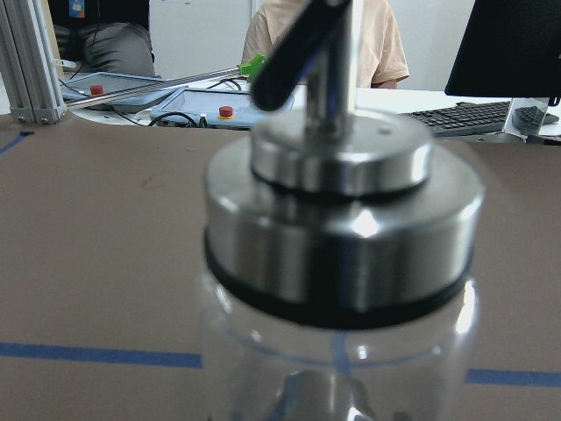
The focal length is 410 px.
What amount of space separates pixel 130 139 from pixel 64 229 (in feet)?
0.72

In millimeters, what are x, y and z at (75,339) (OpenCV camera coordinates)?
(-131, 84, 259)

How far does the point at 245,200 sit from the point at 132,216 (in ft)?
0.52

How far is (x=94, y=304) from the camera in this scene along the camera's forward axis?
0.29 meters

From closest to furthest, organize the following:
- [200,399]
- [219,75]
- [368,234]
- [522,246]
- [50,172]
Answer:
[200,399] → [368,234] → [522,246] → [50,172] → [219,75]

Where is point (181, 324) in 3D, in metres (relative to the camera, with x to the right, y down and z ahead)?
(-0.068, 0.078, 0.273)

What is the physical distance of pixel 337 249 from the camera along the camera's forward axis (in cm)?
24.2

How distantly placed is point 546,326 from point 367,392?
0.15 meters

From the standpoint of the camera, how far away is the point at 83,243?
347 mm

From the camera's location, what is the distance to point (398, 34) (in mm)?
1426

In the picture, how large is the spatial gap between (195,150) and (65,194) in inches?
6.60

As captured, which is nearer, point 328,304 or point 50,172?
point 328,304

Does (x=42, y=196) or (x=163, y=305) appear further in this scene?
(x=42, y=196)

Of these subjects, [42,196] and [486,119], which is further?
[486,119]

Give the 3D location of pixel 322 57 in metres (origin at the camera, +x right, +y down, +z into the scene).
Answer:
(0.023, -0.085, 0.227)

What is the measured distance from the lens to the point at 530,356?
0.856 ft

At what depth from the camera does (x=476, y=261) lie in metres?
0.34

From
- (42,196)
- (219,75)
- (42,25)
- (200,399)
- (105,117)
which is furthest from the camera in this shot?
(219,75)

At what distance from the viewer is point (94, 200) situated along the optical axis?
0.41 meters

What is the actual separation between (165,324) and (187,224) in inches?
4.87

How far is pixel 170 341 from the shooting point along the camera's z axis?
26.0cm

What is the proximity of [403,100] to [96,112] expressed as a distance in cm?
78.4

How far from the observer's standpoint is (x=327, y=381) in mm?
232
